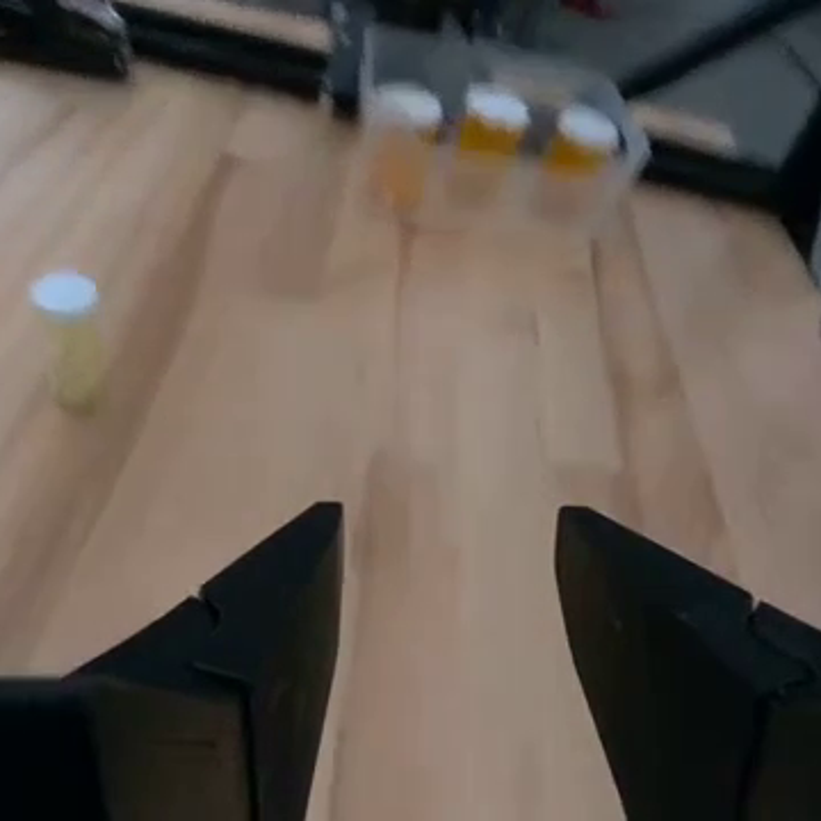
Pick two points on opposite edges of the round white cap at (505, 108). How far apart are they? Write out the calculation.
Actual size ≈ 4.7 cm
Opposite edges: (465, 96), (528, 116)
Size in pixels = √((528 − 465)² + (116 − 96)²) = 66 px
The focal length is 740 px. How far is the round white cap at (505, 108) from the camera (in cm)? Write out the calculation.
Depth = focal length × actual size / size in pixels = 740 × 4.7 / 66 = 52.7 cm
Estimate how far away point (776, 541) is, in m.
0.383
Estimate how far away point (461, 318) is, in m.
0.457
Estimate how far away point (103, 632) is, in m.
0.275
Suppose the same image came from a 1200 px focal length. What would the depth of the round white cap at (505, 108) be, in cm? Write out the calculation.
Depth = focal length × actual size / size in pixels = 1200 × 4.7 / 66 = 85.5 cm
